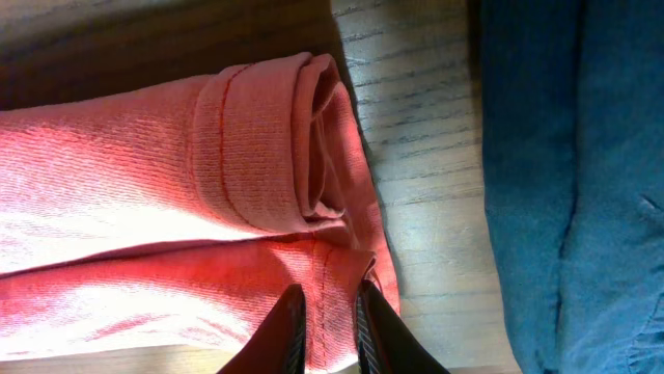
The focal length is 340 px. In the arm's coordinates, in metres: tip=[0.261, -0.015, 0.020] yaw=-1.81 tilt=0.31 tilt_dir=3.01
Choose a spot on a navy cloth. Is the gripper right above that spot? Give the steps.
Navy cloth: pixel (573, 52)
Where the gripper would land: (328, 309)
Offset right in the image: about 0.038 m
Offset up in the image: about 0.070 m
Image right, in the arm's axes = (cos(yaw), sin(yaw)) = (cos(-1.81), sin(-1.81)) = (-0.237, -0.972)
Image up, in the arm's axes = (-sin(yaw), cos(yaw)) = (0.972, -0.237)
Move = offset right * image right + offset up * image up = 0.038 * (-0.237, -0.972) + 0.070 * (0.972, -0.237) = (0.059, -0.054) m
Target = tip + move = (0.261, -0.015) + (0.059, -0.054) = (0.320, -0.069) m
Length of the move = sqrt(0.059^2 + (-0.054)^2) = 0.080 m
Lined up (within 0.02 m)? 0.080 >= 0.02, so no
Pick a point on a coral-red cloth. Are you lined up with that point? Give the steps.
Coral-red cloth: pixel (188, 195)
Where the gripper would land: (328, 309)
Offset right in the image: about -0.026 m
Offset up in the image: about 0.046 m
Image right, in the arm's axes = (cos(yaw), sin(yaw)) = (cos(-1.81), sin(-1.81)) = (-0.237, -0.972)
Image up, in the arm's axes = (-sin(yaw), cos(yaw)) = (0.972, -0.237)
Move = offset right * image right + offset up * image up = -0.026 * (-0.237, -0.972) + 0.046 * (0.972, -0.237) = (0.051, 0.014) m
Target = tip + move = (0.261, -0.015) + (0.051, 0.014) = (0.312, -0.001) m
Length of the move = sqrt(0.051^2 + 0.014^2) = 0.053 m
Lined up (within 0.02 m)? 0.053 >= 0.02, so no
